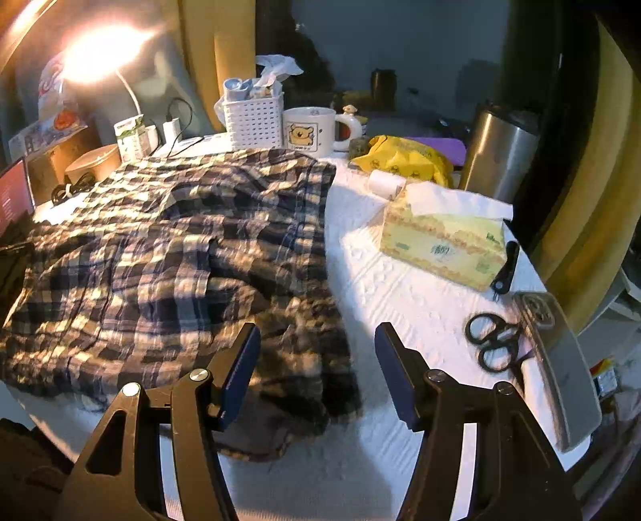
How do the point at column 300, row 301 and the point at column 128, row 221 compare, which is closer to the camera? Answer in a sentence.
Comparing how far the point at column 300, row 301 and the point at column 128, row 221 are from the camera, the nearer is the point at column 300, row 301.
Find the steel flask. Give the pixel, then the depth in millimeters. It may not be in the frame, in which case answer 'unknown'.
column 496, row 152, 201mm
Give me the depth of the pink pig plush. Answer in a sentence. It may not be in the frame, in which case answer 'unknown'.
unknown
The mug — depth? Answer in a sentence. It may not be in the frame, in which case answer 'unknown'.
The distance between the lens and the mug is 377mm.
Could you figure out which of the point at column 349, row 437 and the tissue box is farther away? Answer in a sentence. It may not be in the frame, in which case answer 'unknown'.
For the point at column 349, row 437 versus the tissue box, the deeper object is the tissue box.
